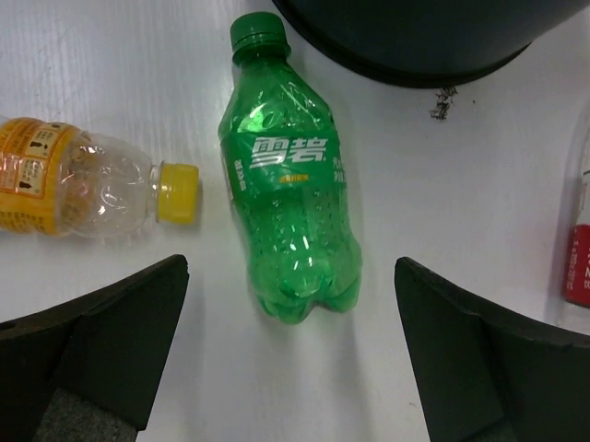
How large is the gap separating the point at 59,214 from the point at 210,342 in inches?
4.33

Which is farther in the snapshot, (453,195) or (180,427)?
(453,195)

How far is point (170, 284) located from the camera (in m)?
0.13

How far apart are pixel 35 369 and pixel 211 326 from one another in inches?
6.16

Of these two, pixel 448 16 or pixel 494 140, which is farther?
pixel 494 140

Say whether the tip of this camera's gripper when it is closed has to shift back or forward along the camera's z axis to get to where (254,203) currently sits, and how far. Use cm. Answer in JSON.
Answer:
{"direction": "forward", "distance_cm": 2.4}

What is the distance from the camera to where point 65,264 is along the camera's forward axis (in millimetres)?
206

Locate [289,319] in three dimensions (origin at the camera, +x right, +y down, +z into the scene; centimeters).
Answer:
(-0.7, 5.1, 18.2)

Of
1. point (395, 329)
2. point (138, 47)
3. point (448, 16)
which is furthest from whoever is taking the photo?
point (395, 329)

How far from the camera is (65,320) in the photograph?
0.267 ft

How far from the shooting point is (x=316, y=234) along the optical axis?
0.17m

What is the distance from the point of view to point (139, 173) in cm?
20.0

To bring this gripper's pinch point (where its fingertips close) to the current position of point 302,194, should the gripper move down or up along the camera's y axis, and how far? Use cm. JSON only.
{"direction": "up", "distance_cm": 3.0}

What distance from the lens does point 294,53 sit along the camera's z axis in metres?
0.23

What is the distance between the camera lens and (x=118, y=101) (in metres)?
0.21

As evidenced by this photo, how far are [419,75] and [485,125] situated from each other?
60 millimetres

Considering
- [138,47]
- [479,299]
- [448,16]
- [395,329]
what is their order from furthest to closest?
[395,329] → [138,47] → [448,16] → [479,299]

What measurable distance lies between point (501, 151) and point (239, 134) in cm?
18.3

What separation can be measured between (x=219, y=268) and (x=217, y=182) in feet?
0.17

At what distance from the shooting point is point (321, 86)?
22.8cm

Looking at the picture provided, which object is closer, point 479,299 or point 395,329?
point 479,299

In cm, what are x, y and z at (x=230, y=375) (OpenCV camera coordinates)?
(-4.5, 9.7, 22.1)

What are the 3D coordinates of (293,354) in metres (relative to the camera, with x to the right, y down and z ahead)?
(-0.006, 0.086, 0.227)

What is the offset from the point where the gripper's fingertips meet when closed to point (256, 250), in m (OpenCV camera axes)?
(-0.017, -0.003, 0.031)

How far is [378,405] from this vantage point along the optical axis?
23.6 cm

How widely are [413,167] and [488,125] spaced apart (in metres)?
0.06

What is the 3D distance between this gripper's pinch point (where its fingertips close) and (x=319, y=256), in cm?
2.8
